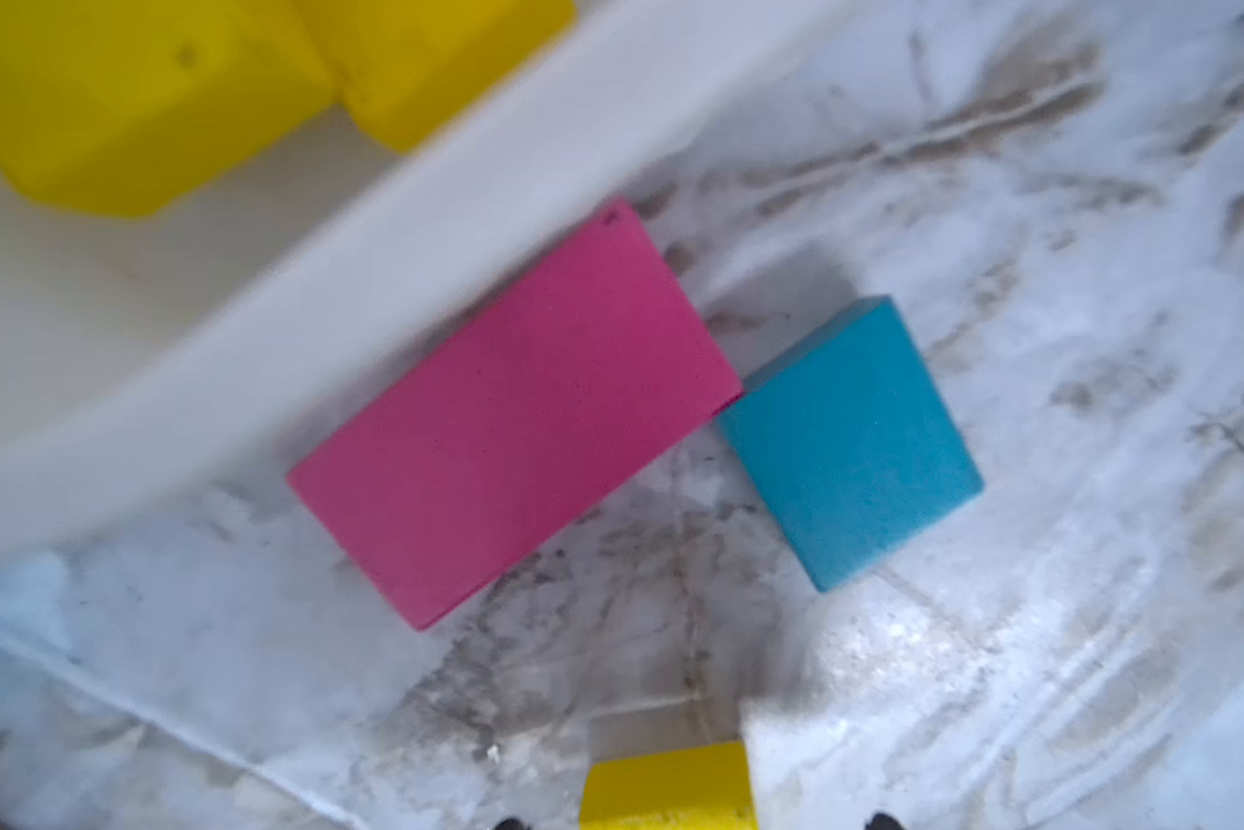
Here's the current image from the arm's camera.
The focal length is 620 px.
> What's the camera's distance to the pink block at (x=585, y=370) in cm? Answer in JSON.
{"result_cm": 8.2}
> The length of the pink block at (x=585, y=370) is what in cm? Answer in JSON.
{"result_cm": 5.7}
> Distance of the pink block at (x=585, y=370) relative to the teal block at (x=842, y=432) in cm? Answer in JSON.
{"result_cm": 3.6}
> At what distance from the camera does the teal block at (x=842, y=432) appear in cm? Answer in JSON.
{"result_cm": 8.5}
